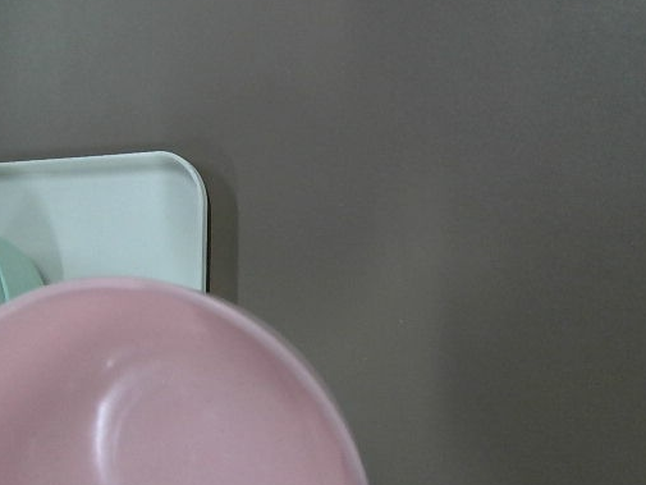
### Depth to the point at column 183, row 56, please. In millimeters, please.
Its depth is about 380 mm.

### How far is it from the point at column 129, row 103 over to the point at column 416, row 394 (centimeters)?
Approximately 26.4 cm.

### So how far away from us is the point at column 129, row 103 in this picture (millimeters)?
Maybe 397 mm.

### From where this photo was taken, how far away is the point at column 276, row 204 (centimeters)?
About 35.3 cm.

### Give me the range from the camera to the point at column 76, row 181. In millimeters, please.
412 mm from the camera.

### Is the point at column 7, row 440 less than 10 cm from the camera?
no

